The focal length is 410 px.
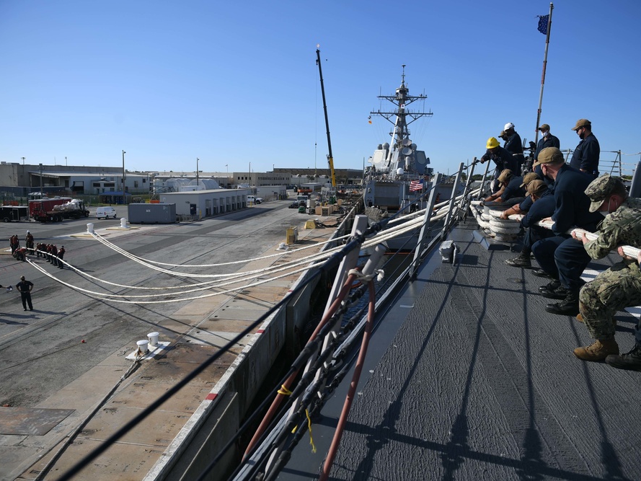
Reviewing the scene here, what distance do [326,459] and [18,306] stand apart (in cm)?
1795

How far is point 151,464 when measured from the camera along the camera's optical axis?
6410mm

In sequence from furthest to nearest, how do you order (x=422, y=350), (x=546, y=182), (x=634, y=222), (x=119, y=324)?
(x=119, y=324), (x=546, y=182), (x=422, y=350), (x=634, y=222)

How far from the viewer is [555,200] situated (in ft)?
13.3

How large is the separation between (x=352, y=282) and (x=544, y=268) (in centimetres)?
365

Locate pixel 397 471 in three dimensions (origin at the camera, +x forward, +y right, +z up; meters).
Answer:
(2.03, 0.38, -1.14)

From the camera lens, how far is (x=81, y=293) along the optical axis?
56.1ft

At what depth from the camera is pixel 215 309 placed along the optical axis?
13912mm

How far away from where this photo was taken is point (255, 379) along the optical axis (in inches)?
419

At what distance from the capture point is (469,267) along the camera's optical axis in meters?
6.01

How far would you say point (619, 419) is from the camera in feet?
7.77

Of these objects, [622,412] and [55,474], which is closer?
[622,412]

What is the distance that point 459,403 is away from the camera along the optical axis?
102 inches

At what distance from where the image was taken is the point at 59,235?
2968cm

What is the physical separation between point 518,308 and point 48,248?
24.6 m

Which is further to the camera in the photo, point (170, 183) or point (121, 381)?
point (170, 183)

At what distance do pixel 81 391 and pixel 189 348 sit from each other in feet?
8.16

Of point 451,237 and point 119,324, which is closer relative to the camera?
point 451,237

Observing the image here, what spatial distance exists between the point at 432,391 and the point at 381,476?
32.8 inches

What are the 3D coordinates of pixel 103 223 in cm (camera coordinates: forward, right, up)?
(3705, -1906, 152)

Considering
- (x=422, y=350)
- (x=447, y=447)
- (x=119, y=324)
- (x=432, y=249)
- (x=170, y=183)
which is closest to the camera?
(x=447, y=447)

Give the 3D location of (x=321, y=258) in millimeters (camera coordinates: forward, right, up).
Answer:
(3847, 16, -168)

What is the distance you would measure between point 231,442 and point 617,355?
2.94 metres
